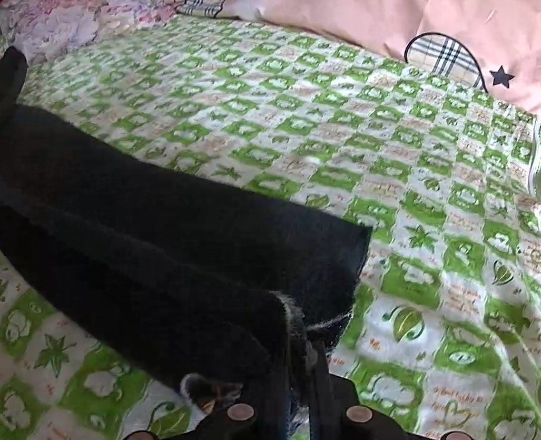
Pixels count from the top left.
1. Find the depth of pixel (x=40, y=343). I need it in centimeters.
13.8 centimeters
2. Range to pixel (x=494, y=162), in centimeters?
35.9 centimeters
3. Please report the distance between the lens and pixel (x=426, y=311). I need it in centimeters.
16.8 centimeters
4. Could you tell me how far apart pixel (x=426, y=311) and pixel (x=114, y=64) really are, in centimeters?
59.9 centimeters
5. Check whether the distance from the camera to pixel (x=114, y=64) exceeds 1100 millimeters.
No
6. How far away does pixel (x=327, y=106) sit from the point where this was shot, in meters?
0.415 meters
